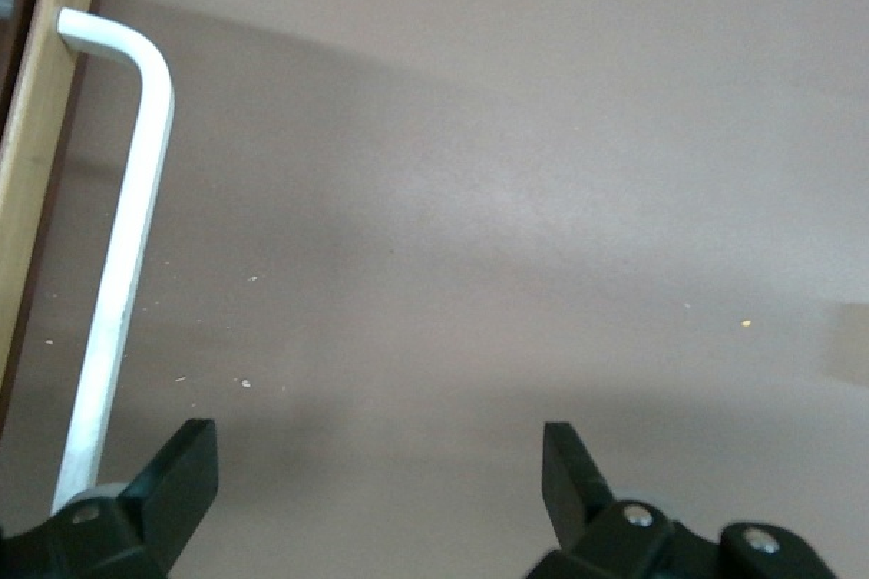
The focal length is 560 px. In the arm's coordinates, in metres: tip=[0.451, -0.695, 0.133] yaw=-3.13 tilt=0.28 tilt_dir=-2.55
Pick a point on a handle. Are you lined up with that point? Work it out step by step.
Handle: at (92, 35)
Going straight down, the gripper lands at: (336, 373)
Gap right in the picture ≈ -0.079 m
Gap up in the picture ≈ 0.121 m
Picture right, in the arm's axes = (cos(yaw), sin(yaw)) = (cos(-3.13), sin(-3.13)) = (-1.000, -0.012)
Picture up, in the arm's axes = (-sin(yaw), cos(yaw)) = (0.012, -1.000)
Move = gap right * picture right + gap up * picture up = -0.079 * (-1.000, -0.012) + 0.121 * (0.012, -1.000) = (0.080, -0.120) m
New position = tip + move = (0.451, -0.695) + (0.080, -0.120) = (0.531, -0.815) m
Length of the move = sqrt(0.080^2 + (-0.120)^2) = 0.144 m
Lined up (within 0.02 m)? 0.144 >= 0.02, so no
